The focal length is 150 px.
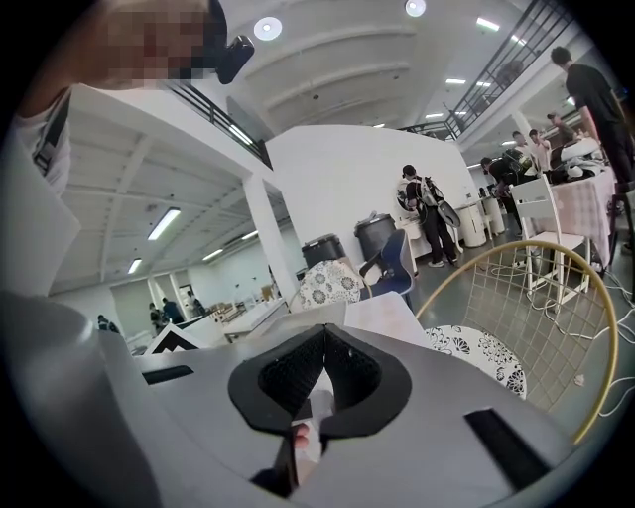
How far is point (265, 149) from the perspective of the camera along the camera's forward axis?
2881 mm

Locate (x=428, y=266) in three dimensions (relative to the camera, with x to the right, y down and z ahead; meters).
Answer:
(1.722, 0.216, 2.167)

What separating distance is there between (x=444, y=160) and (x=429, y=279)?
8.319ft

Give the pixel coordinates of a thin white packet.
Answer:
(309,435)

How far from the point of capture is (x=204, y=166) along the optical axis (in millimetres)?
1598

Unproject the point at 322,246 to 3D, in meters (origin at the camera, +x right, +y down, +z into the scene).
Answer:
(0.001, -0.090, 2.024)

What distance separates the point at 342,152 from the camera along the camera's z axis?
2562mm

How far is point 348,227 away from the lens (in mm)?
2676

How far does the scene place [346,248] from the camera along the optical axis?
270.4cm

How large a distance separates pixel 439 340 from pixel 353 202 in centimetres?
256.7

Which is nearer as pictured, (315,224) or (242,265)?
(315,224)

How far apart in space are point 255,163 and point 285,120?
4309mm

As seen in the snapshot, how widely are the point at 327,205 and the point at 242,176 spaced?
1.52 metres

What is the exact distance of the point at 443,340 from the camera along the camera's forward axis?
0.36 meters

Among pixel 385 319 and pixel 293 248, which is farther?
pixel 293 248

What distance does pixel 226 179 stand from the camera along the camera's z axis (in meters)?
2.10

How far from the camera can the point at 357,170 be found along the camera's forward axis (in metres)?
2.56

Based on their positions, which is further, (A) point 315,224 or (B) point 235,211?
(B) point 235,211
